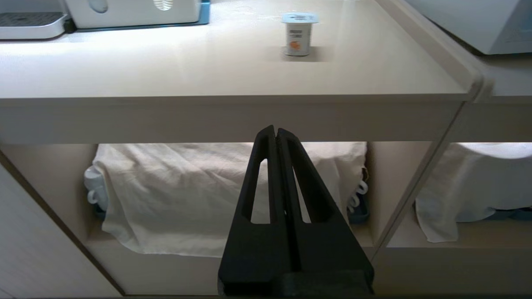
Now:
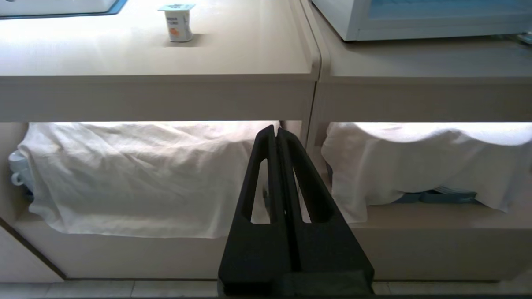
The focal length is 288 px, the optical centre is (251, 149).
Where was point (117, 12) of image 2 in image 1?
[207, 22]
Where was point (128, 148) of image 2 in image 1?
[208, 165]
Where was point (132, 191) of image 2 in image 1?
[210, 209]
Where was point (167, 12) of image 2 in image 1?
[290, 24]
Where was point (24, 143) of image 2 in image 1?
[98, 158]
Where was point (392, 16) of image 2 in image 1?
out of view
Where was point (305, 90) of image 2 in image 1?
[448, 111]
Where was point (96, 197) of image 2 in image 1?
[171, 215]
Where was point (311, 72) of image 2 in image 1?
[469, 91]
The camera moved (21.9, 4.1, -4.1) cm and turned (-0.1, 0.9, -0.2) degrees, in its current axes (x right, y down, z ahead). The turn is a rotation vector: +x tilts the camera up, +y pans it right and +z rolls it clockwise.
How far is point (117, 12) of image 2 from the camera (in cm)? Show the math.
In image 1: (207, 22)
Lens distortion: small
Without the rotation = (207, 22) rotated by (0.1, -0.9, 0.2) degrees = (203, 21)
Parallax in x = 203 - 117 = 86 px
Pixels from centre = 203 - 251 = -48 px
Depth = (focal length * move right - pixels from centre * move ahead) / parallax = (288 * 21.9 - (-48) * (-4.1)) / 86 = (6307.2 - 196.8) / 86 = 6110.4 / 86 = 71.1 cm
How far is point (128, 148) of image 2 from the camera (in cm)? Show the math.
In image 1: (208, 165)
Lens distortion: small
Without the rotation = (208, 165) rotated by (0.1, -0.9, 0.2) degrees = (203, 164)
Parallax in x = 203 - 128 = 75 px
Pixels from centre = 203 - 251 = -48 px
Depth = (focal length * move right - pixels from centre * move ahead) / parallax = (288 * 21.9 - (-48) * (-4.1)) / 75 = (6307.2 - 196.8) / 75 = 6110.4 / 75 = 81.5 cm
